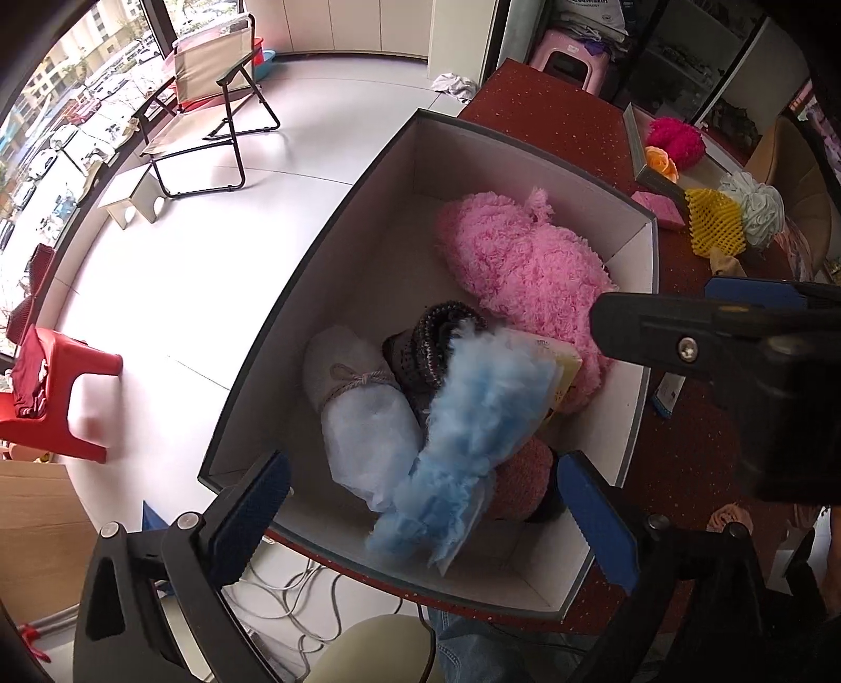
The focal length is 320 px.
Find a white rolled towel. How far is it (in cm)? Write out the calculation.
Position in the image: (362, 414)
Edge pixels: (322, 437), (404, 395)
Span in pixels = √((404 − 322)² + (437 − 395)²) = 92 px
Actual span ≈ 5.0 cm
Distance from the camera = focal length × actual span ÷ span in pixels = 320 × 5.0 ÷ 92 = 17.4 cm
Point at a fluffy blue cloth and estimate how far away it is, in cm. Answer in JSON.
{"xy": [472, 436], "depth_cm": 13.3}
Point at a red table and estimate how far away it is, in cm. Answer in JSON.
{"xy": [552, 121], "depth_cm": 33.1}
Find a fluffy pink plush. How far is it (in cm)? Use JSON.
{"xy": [525, 262], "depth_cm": 19.5}
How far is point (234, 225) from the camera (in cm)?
87.4
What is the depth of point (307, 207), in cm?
89.8
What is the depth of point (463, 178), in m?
0.240
